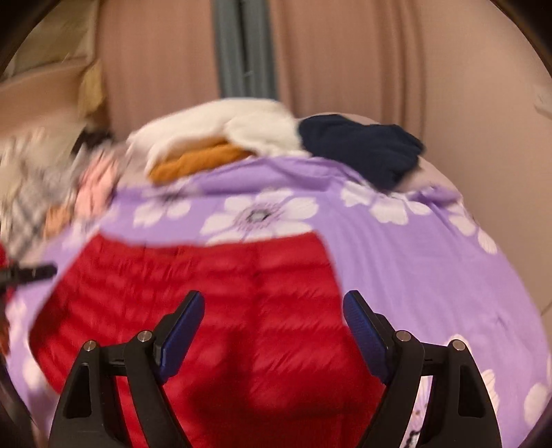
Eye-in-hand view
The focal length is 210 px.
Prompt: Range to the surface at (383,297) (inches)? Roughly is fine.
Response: 10 in

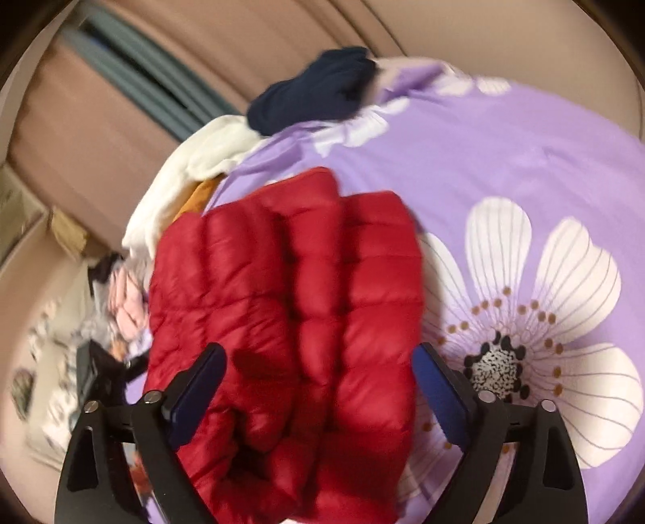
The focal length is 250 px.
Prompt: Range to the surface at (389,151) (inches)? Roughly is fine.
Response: 12 in

